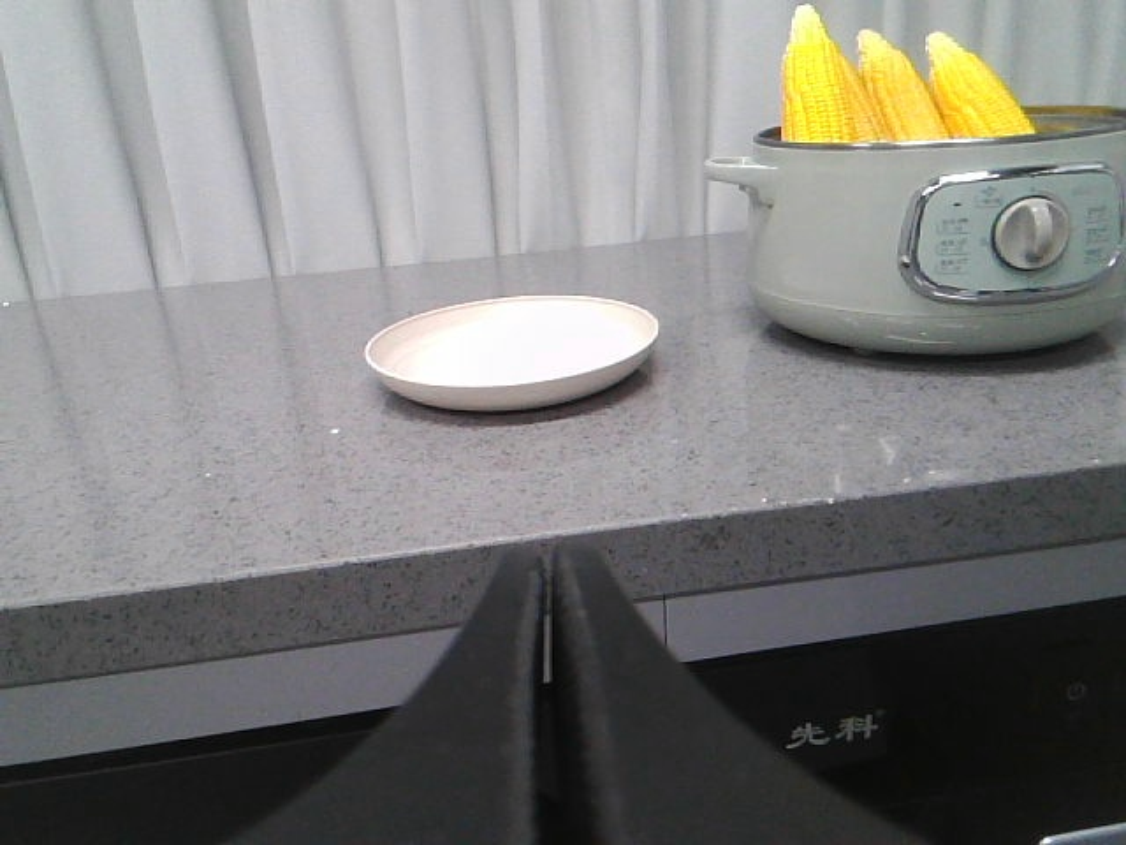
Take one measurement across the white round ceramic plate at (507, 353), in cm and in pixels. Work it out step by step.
Real size ≈ 18.6 cm
Endpoints: (373, 368), (655, 337)
Size in pixels = √((655 − 373)² + (368 − 337)²) = 284 px
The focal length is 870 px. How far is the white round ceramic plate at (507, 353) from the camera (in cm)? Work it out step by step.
Depth = focal length × real size / size in pixels = 870 × 18.6 / 284 = 57.0 cm
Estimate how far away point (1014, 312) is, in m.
0.50
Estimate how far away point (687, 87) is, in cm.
95.6
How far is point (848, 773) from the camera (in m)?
0.47
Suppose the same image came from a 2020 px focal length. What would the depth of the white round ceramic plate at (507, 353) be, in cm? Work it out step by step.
Depth = focal length × real size / size in pixels = 2020 × 18.6 / 284 = 132.3 cm
